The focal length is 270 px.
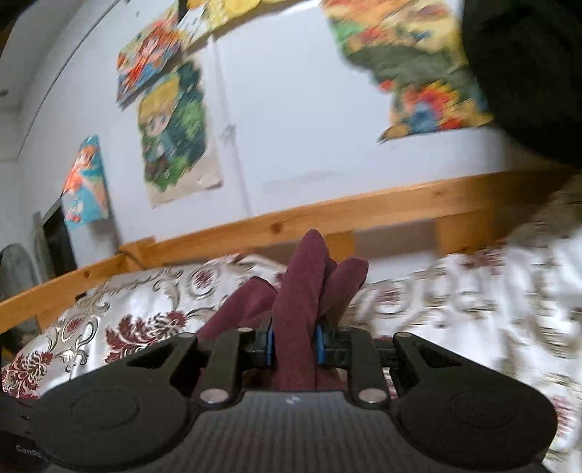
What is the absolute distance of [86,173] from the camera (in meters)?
0.63

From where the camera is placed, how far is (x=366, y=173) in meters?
0.46

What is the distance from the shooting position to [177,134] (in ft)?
1.85

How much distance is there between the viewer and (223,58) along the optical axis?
47.3 centimetres

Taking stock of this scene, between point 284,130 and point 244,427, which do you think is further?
point 284,130

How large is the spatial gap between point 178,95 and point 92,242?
67.9cm

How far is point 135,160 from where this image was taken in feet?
2.08

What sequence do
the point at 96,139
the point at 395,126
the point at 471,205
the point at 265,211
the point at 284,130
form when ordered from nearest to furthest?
the point at 471,205
the point at 395,126
the point at 284,130
the point at 265,211
the point at 96,139

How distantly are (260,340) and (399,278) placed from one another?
341mm

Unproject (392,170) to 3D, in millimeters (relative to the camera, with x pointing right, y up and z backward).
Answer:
(172, 143, -439)

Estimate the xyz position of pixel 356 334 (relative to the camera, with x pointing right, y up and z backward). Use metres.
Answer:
(0.022, -0.029, -0.091)

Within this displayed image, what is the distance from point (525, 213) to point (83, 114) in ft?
4.33

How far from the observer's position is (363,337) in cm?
8.8

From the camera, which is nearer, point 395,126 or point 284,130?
point 395,126

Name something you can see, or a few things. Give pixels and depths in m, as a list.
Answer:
- wooden bed rail (327, 218): 0.436 m
- bedspread (127, 320): 0.376 m

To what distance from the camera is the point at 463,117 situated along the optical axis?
36.5cm

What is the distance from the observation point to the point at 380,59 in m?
0.38

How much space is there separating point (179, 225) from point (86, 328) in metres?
0.36
